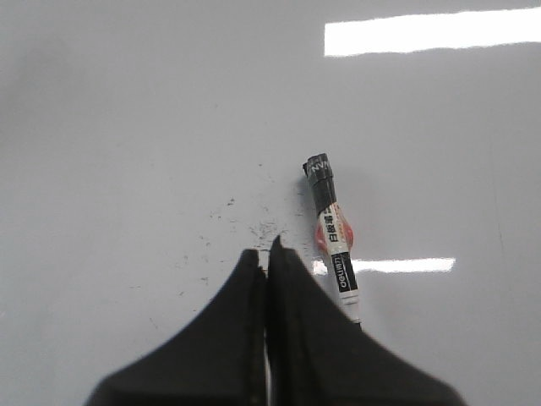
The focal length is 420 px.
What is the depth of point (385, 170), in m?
0.35
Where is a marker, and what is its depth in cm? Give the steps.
Location: (333, 232)
Edges: (307, 159), (358, 307)
Size in pixels = √((358 - 307)² + (307 - 159)²) = 157 px
Real size ≈ 11.9 cm
Distance = focal length × real size / size in pixels = 420 × 11.9 / 157 = 31.8 cm
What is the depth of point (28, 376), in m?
0.32
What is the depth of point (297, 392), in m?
0.05
